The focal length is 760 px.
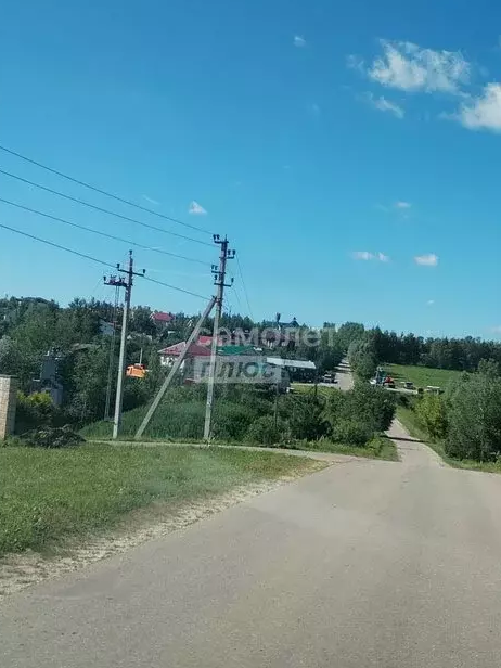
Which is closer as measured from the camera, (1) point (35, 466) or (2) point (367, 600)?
(2) point (367, 600)

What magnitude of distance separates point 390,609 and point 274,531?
3.70 meters

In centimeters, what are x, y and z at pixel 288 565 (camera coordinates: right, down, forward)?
(43, 259, 840)

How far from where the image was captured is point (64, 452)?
2069 cm

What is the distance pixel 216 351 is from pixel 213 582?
27180 mm

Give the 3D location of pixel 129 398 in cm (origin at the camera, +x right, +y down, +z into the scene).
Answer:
(-933, 500, 5866)

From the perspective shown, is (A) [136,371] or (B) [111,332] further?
(B) [111,332]

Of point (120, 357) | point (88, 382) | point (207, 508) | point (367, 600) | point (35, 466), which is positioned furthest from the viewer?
point (88, 382)

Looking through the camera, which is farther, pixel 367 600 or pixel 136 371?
pixel 136 371

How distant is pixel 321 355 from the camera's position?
56.3 meters

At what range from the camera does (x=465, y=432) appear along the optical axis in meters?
58.4

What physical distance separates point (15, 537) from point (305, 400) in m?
41.2

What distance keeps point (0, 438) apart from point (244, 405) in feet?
63.3

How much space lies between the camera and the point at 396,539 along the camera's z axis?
10.7m

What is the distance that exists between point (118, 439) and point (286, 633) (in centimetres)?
2777

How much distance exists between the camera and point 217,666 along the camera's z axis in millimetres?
5059

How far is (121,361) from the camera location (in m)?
37.3

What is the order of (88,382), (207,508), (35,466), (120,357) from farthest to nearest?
(88,382) > (120,357) > (35,466) > (207,508)

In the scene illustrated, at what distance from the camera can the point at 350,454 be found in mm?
32394

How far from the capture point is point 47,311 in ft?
254

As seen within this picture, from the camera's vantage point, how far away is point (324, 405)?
53115 mm

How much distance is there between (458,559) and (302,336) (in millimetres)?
35369

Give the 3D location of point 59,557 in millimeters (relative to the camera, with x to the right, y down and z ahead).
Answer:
(-2009, 2352, 7937)
